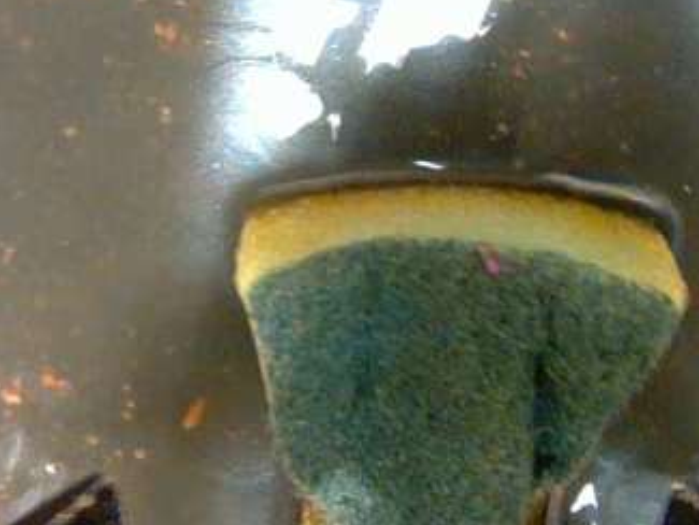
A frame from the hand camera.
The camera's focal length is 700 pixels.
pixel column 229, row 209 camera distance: 108 mm
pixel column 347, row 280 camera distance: 81 mm
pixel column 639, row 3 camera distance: 95 mm
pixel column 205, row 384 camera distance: 114 mm
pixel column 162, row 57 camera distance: 104 mm
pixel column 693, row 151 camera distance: 98 mm
